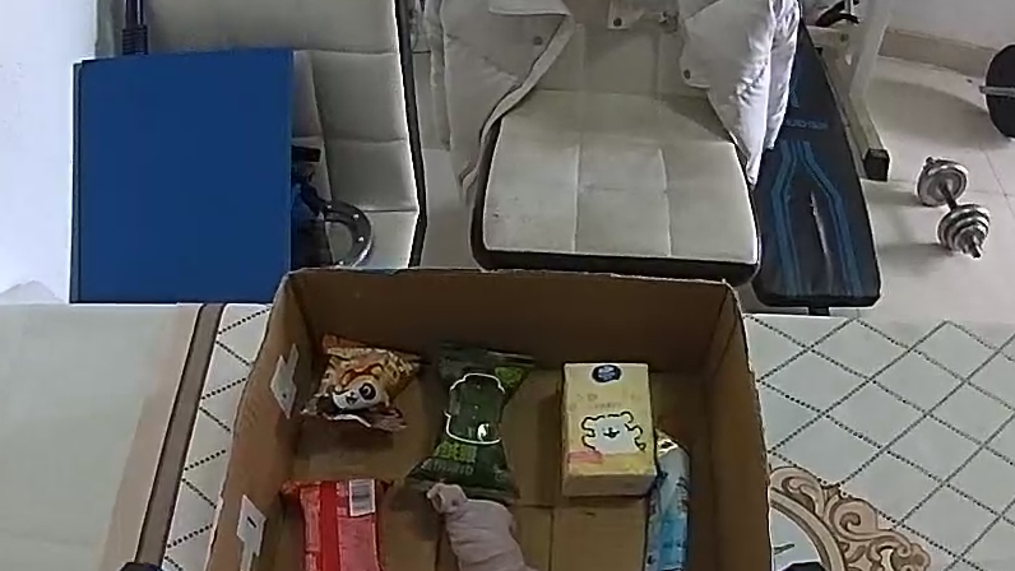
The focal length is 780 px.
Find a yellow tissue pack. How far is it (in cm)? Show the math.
Position in the image: (605, 432)
Edges: (607, 363), (609, 496)
Size in pixels = √((609 − 607)² + (496 − 363)²) = 133 px
True size ≈ 9.9 cm
Distance from the camera = focal length × true size ÷ size in pixels = 780 × 9.9 ÷ 133 = 58.1 cm
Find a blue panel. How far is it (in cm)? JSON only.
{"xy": [184, 177], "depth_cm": 95.8}
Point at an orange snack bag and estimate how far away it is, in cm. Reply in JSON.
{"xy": [362, 381], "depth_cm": 57.9}
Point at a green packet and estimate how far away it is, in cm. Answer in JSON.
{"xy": [473, 432], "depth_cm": 55.7}
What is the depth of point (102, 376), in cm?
66.0
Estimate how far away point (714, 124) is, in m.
1.257
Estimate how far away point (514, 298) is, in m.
0.574
